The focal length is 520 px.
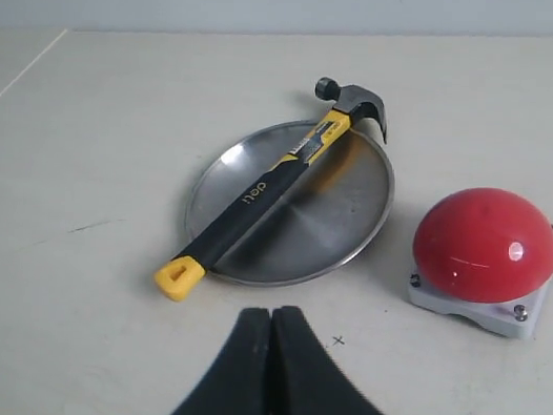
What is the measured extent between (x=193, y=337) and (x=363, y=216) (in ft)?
0.591

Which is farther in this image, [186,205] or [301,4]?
[301,4]

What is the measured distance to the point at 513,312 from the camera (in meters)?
0.345

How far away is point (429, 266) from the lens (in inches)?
14.44

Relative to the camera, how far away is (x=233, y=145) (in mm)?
564

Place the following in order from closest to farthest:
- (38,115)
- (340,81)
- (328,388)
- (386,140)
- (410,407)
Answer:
1. (328,388)
2. (410,407)
3. (386,140)
4. (340,81)
5. (38,115)

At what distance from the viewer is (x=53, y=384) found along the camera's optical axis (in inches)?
17.95

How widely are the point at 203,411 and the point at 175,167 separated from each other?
53.7 centimetres

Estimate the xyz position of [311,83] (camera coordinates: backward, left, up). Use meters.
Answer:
(-0.621, -0.042, 0.149)

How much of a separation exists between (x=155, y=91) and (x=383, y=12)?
1.040ft

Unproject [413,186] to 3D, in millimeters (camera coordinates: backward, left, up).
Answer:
(-477, -125, 19)

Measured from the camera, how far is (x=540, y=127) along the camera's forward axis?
476 millimetres

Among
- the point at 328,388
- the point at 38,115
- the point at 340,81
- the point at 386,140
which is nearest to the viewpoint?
the point at 328,388

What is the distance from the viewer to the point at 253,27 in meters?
0.723

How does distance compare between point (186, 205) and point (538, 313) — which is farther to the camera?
point (186, 205)

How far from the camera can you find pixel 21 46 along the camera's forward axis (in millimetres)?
939

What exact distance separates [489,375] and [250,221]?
22.7cm

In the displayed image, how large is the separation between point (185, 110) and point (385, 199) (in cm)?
31.8

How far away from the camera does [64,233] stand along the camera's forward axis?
579mm

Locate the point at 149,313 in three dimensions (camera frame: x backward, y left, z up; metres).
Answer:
(-0.473, 0.116, -0.097)

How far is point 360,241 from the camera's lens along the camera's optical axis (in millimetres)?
440

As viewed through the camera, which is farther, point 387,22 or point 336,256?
point 387,22

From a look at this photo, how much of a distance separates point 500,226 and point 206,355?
0.246 meters
